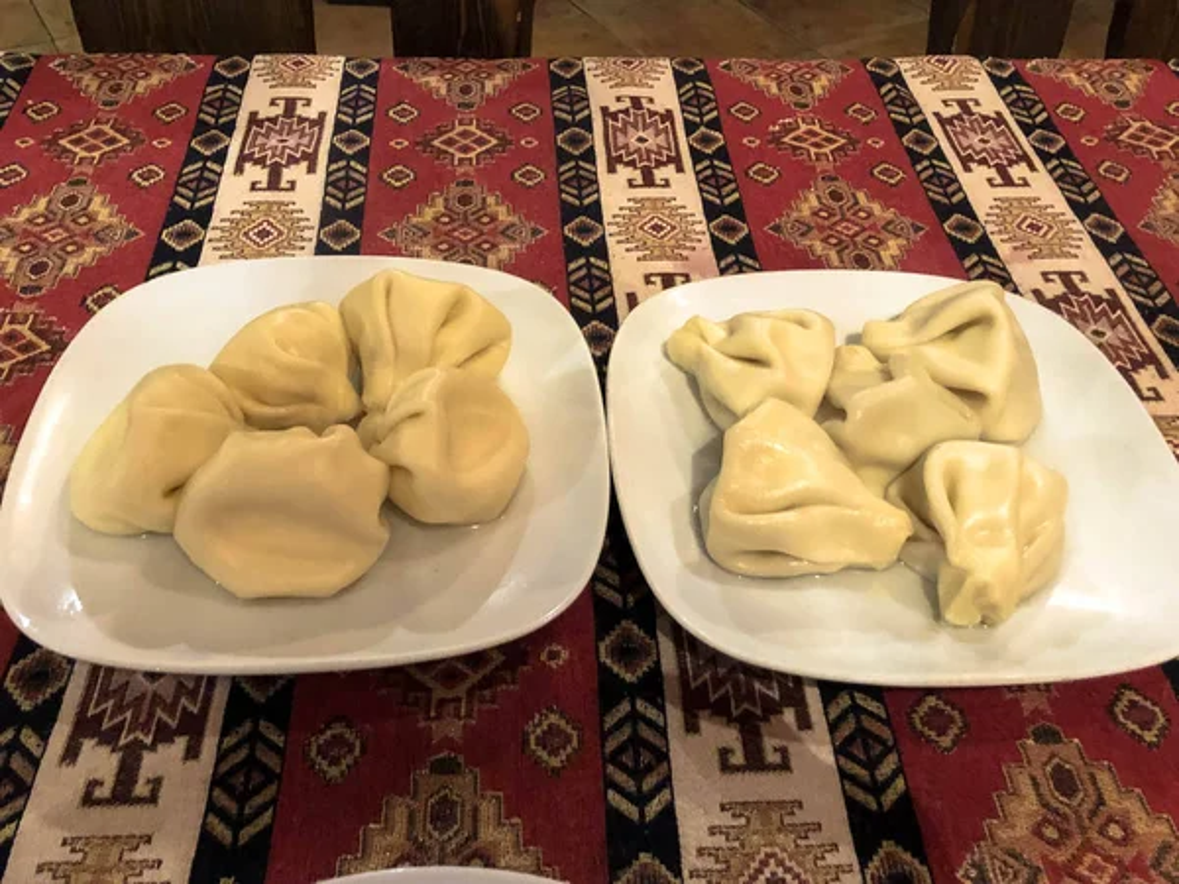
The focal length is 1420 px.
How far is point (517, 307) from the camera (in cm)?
67.9
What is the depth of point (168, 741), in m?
0.58
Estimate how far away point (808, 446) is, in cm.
60.5
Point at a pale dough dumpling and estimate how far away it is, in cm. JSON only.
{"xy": [285, 513], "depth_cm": 57.5}
